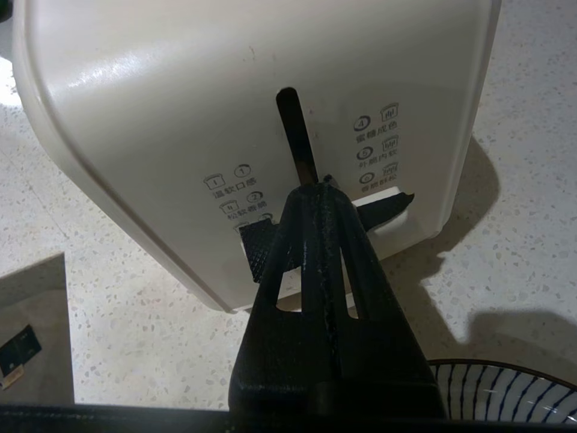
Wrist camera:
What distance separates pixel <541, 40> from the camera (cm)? 27.4
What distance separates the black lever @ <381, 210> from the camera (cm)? 15.1
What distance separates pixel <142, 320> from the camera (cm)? 23.2
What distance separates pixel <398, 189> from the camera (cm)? 14.8
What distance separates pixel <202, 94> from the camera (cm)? 9.3
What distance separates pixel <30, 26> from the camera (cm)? 9.5
